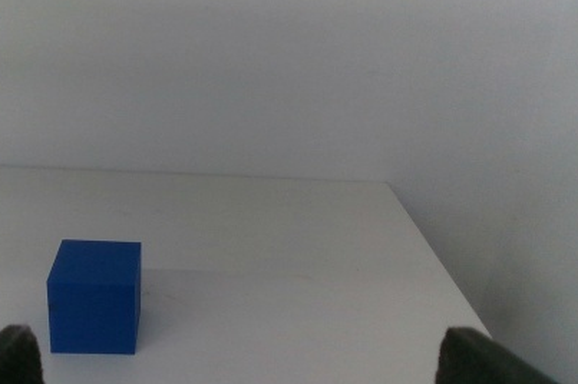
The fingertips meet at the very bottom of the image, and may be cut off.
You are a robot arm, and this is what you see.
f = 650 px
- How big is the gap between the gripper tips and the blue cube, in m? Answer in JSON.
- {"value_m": 0.266}
